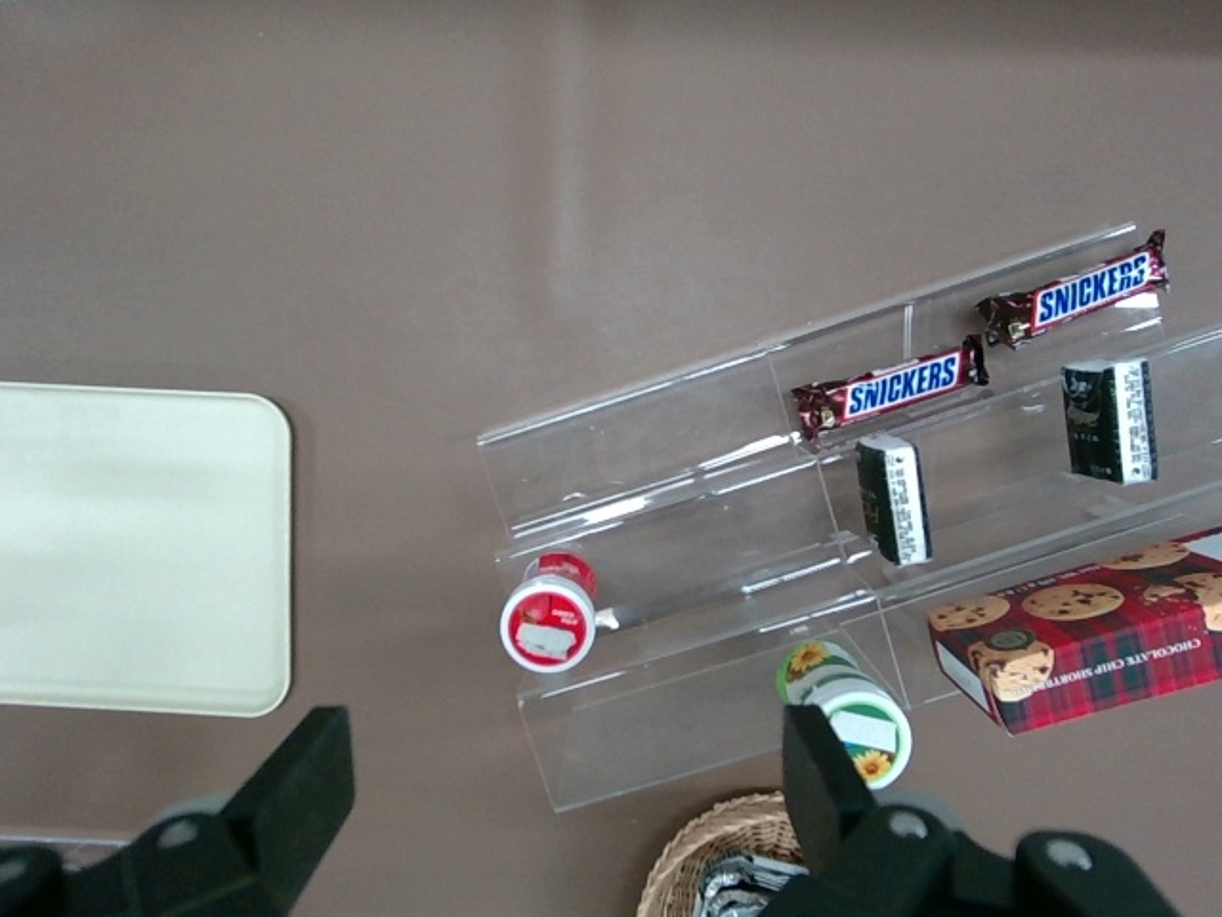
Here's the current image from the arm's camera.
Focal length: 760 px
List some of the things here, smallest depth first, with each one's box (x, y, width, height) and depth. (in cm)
small black box: [1062, 359, 95, 126]; 42.9 cm
white bottle red lid: [500, 554, 96, 120]; 43.0 cm
small black box: [857, 434, 75, 131]; 43.7 cm
clear plastic organizer: [479, 225, 743, 585]; 58.7 cm
wicker basket: [636, 793, 166, 124]; 60.1 cm

